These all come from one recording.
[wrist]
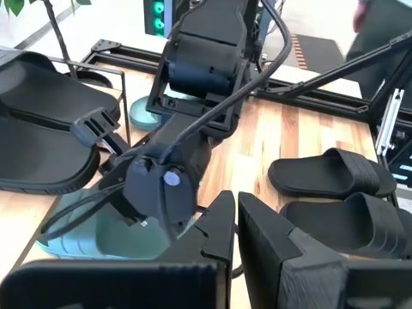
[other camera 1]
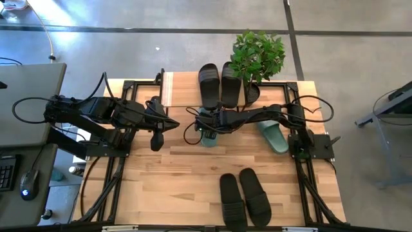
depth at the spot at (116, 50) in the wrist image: 76.5 cm
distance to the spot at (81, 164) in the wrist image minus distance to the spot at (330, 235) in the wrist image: -14.9 cm
